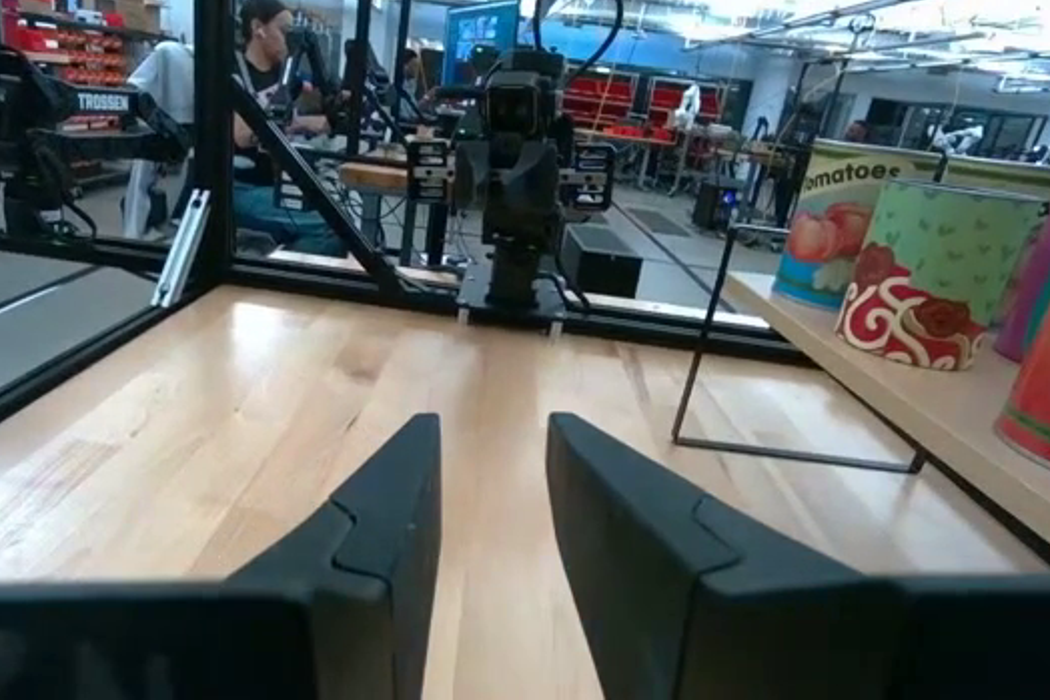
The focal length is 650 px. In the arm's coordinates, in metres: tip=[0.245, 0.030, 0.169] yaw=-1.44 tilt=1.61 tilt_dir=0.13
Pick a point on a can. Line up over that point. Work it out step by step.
Can: at (948, 235)
Spot straight below the gripper: below the picture
Error right in the picture ≈ 0.222 m
Error up in the picture ≈ 0.199 m
Picture right, in the arm's axes = (cos(yaw), sin(yaw)) = (cos(-1.44), sin(-1.44)) = (0.130, -0.991)
Picture up, in the arm's axes = (-sin(yaw), cos(yaw)) = (0.991, 0.130)
Move = error right × picture right + error up × picture up = 0.222 × (0.130, -0.991) + 0.199 × (0.991, 0.130) = (0.226, -0.194) m
Target = tip + move = (0.245, 0.030) + (0.226, -0.194) = (0.471, -0.164) m
Distance to move = √(0.226² + (-0.194)²) = 0.298 m
Lined up before the move (within 0.02 m)? 0.298 ≥ 0.02, so no
